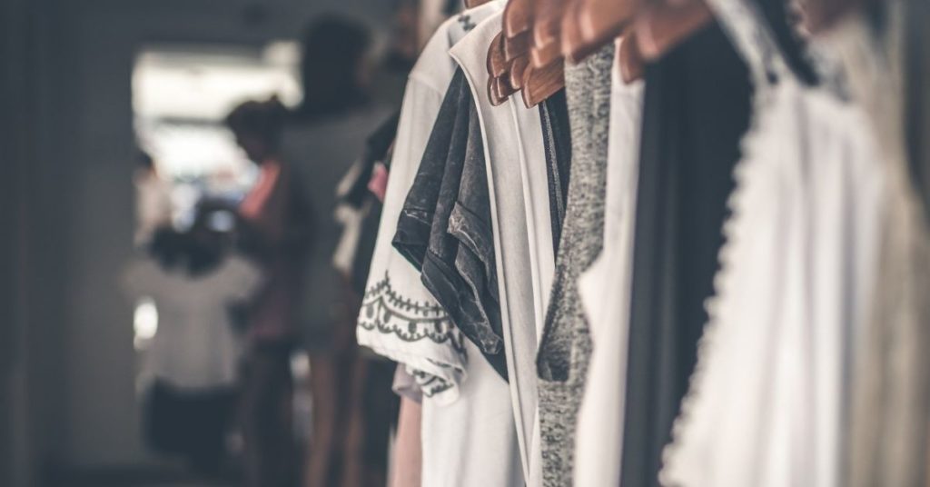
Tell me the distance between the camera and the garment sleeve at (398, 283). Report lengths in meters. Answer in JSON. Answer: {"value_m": 1.46}
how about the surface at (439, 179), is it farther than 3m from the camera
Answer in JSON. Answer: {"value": false}
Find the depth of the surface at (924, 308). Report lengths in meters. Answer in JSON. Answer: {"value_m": 0.96}
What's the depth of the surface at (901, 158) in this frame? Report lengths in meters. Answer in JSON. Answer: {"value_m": 0.96}
